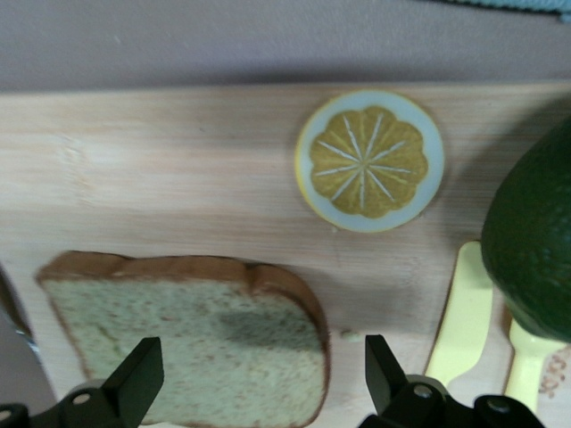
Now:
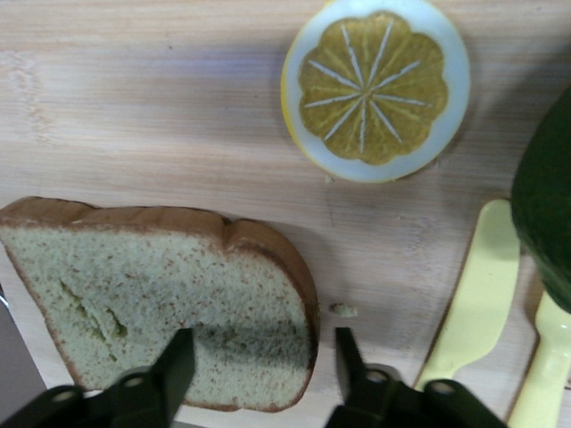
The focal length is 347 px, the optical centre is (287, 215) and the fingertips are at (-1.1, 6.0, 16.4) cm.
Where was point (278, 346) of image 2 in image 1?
[297, 372]
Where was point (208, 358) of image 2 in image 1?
[234, 386]
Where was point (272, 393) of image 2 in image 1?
[291, 414]
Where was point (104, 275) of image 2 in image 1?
[141, 318]
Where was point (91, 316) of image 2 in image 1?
[126, 355]
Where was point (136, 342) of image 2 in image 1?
[167, 376]
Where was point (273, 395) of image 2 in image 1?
[292, 415]
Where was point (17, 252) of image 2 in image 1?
[60, 302]
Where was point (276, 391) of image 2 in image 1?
[295, 412]
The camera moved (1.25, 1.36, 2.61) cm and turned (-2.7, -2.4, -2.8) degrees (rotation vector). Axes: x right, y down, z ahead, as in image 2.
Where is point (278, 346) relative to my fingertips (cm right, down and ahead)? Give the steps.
In image 1: (297, 372)
Lens distortion: small
Corrected for the turn = (297, 372) rotated by (2.7, 2.4, 2.8) degrees = (304, 354)
Parallax in x = 304 − 278 = 26 px
Pixels from centre = 304 − 287 = 17 px
Depth = (focal length × move right − pixels from centre × move ahead) ÷ parallax = (347 × 1.25 − 17 × 2.61) ÷ 26 = (433.75 − 44.37) ÷ 26 = 389.38 ÷ 26 = 15.0 cm
Right of the camera = (x − centre x) × depth ÷ focal length = (278 − 287) × 15.0 ÷ 347 = -0.4 cm
Down from the camera = (y − centre y) × depth ÷ focal length = (346 − 215) × 15.0 ÷ 347 = 5.7 cm
Offset = (right, down, depth) − fingertips = (-0.4, 5.7, 15.0) − (-1.1, 6.0, 16.4) = (0.7, -0.3, -1.4) cm
Between the fingers? yes
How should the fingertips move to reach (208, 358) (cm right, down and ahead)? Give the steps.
In image 1: (234, 386)
Lens distortion: small
Corrected for the turn = (234, 386) rotated by (2.7, 2.4, 2.8) degrees = (242, 363)
Parallax in x = 242 − 208 = 34 px
Pixels from centre = 242 − 287 = -45 px
Depth = (focal length × move right − pixels from centre × move ahead) ÷ parallax = (347 × 1.25 − (-45) × 2.61) ÷ 34 = (433.75 − (-117.45)) ÷ 34 = 551.2 ÷ 34 = 16.2 cm
Right of the camera = (x − centre x) × depth ÷ focal length = (208 − 287) × 16.2 ÷ 347 = -3.7 cm
Down from the camera = (y − centre y) × depth ÷ focal length = (358 − 215) × 16.2 ÷ 347 = 6.7 cm
Offset = (right, down, depth) − fingertips = (-3.7, 6.7, 16.2) − (-1.1, 6.0, 16.4) = (-2.6, 0.7, -0.2) cm
Between the fingers? maybe
